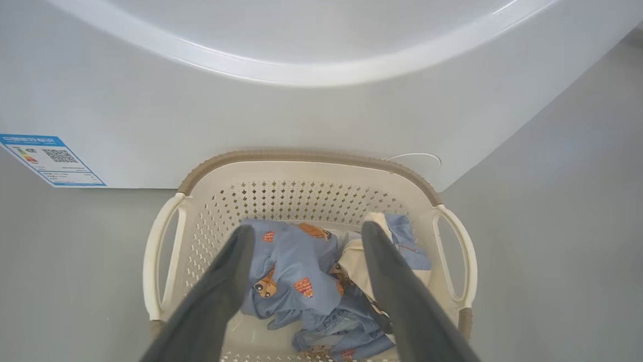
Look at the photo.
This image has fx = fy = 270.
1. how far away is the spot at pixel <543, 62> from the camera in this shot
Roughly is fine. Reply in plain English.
The depth is 24 cm.
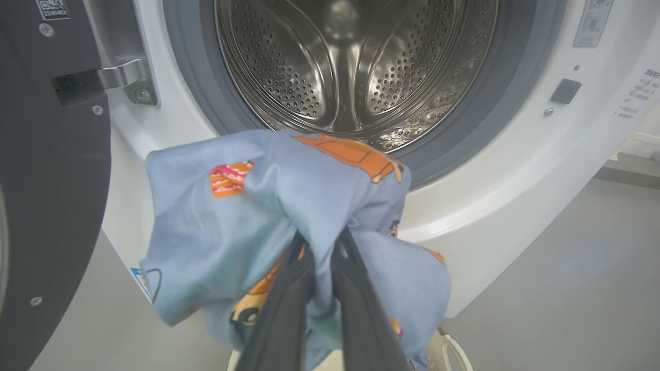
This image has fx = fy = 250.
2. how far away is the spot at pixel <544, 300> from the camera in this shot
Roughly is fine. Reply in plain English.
The depth is 58 cm.
